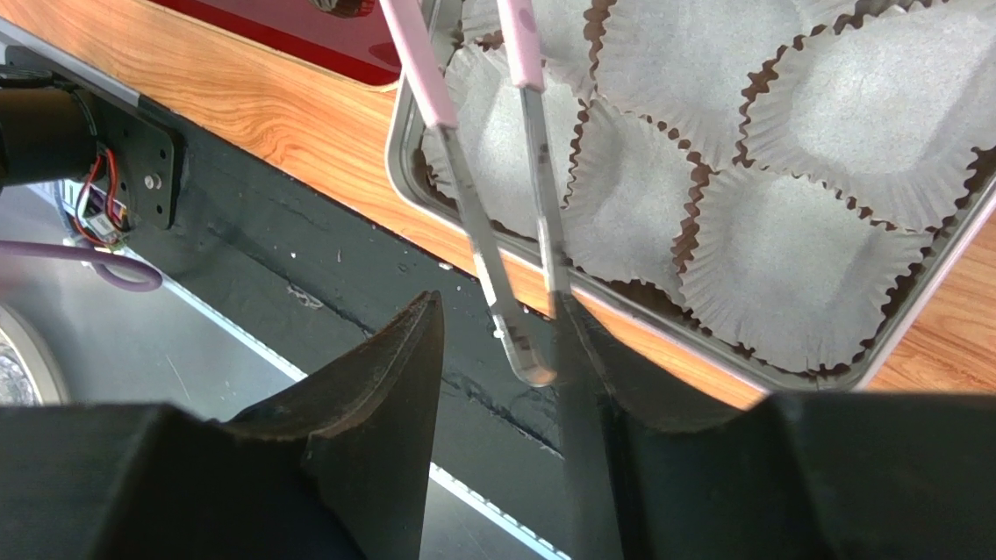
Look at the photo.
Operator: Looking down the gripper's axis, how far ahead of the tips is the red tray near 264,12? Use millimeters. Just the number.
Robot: 210
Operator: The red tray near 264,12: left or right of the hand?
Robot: left
